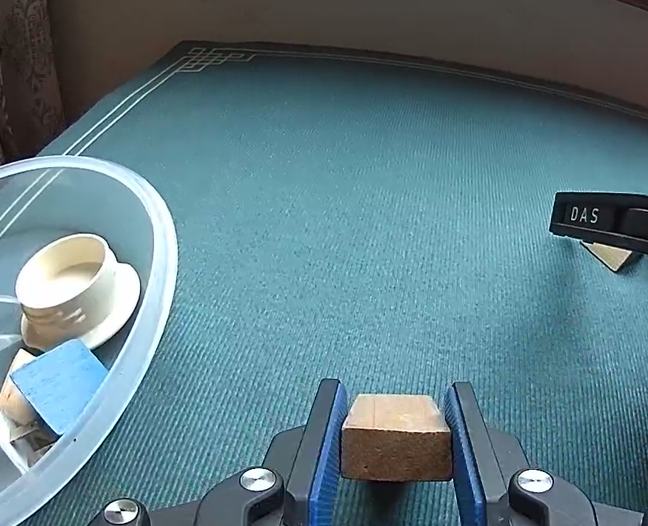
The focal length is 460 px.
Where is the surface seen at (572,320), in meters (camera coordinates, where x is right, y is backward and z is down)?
(0.119, -0.195, 0.028)

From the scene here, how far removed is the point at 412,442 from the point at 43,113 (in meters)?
0.66

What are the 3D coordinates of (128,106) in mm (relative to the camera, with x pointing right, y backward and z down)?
(-181, -370, -139)

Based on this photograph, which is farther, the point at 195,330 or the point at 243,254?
the point at 243,254

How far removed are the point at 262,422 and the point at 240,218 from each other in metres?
0.12

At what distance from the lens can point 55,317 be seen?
0.17 meters

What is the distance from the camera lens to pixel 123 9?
18.85 inches

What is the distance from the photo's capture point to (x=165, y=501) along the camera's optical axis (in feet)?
0.45

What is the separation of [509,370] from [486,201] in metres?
0.12

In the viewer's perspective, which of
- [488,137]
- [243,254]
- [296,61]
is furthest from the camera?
[296,61]

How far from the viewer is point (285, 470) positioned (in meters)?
0.09

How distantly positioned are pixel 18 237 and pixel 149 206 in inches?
4.63

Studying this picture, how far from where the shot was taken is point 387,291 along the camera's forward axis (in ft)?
0.69

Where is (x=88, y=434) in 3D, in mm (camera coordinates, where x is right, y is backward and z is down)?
(-74, -119, 51)

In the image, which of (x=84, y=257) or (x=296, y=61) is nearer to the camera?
(x=84, y=257)

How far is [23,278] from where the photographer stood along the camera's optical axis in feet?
0.58

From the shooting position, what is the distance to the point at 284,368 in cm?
17.9

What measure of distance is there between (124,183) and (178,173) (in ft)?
0.23

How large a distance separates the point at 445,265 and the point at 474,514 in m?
0.16

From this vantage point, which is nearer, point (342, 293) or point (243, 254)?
point (342, 293)

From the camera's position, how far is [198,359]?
0.596ft

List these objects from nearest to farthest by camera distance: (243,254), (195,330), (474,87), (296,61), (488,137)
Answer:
1. (195,330)
2. (243,254)
3. (488,137)
4. (474,87)
5. (296,61)

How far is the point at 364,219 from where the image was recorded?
0.25 metres
